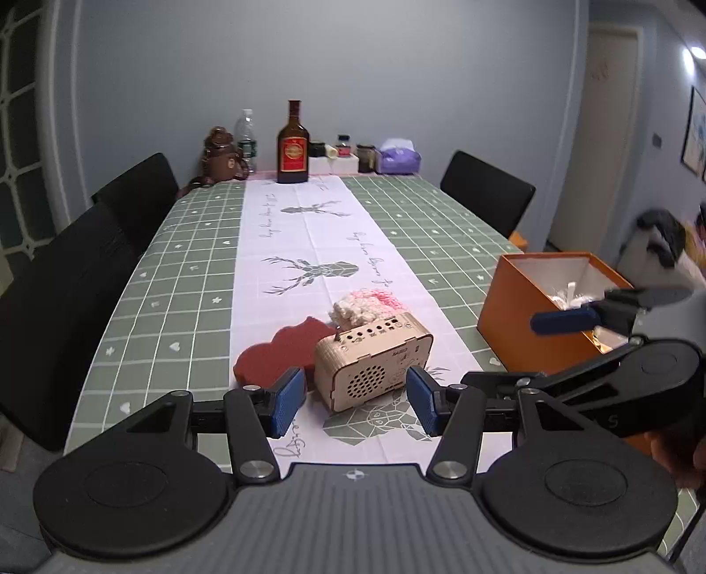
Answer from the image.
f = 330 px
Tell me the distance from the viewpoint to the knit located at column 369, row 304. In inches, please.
approximately 16.0 in
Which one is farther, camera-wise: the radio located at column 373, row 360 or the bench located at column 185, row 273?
the bench
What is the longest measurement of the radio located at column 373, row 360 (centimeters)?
approximately 12.0 cm
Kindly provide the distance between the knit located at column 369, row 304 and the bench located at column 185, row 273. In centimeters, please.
approximately 31.1 cm
